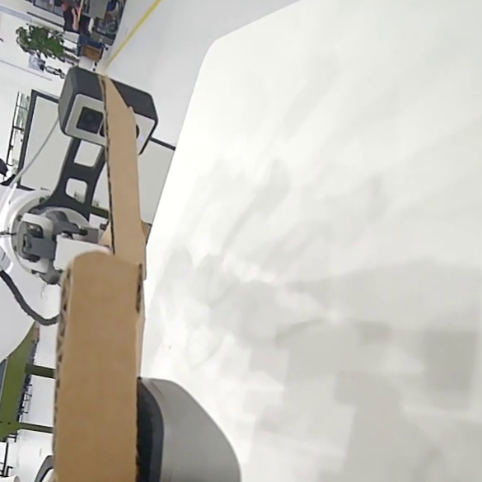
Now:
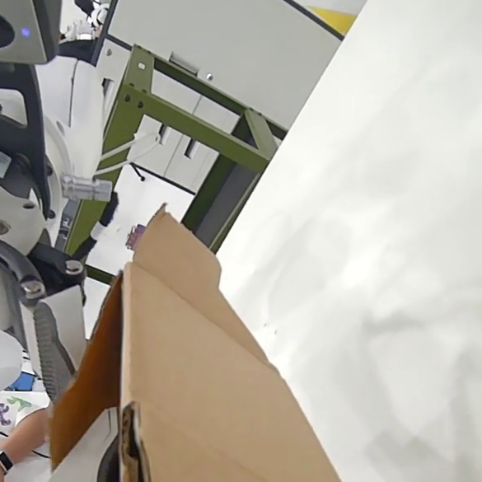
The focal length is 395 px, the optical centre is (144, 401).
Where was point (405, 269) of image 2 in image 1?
[226, 266]
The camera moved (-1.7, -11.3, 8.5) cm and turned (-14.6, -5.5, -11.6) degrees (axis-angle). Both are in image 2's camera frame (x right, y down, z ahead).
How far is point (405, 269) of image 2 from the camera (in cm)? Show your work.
In image 1: (226, 266)
Lens distortion: too large to triangulate
Estimated depth ≈ 23.6 cm
